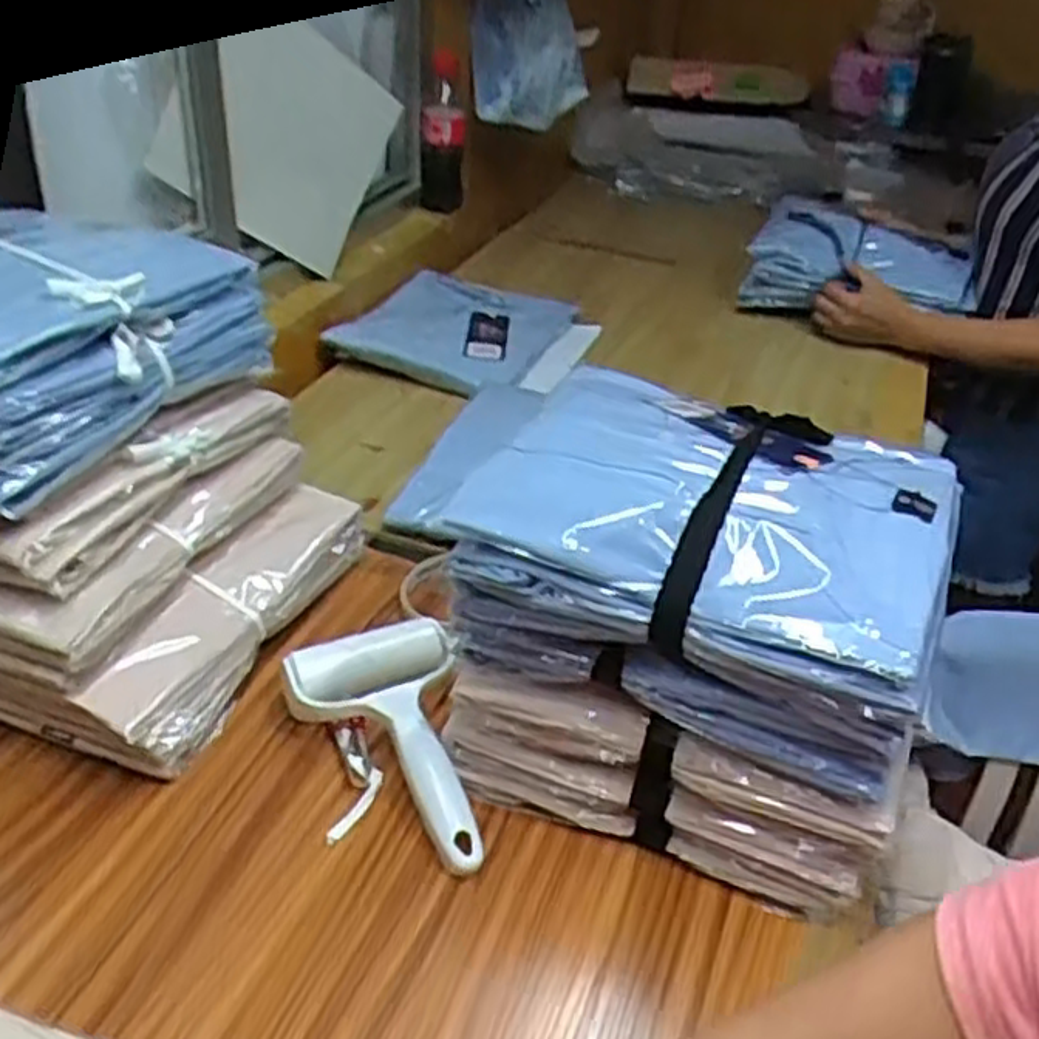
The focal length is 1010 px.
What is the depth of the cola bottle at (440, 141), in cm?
125.7
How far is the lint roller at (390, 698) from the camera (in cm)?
63.9
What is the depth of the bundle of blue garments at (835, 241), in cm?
121.9
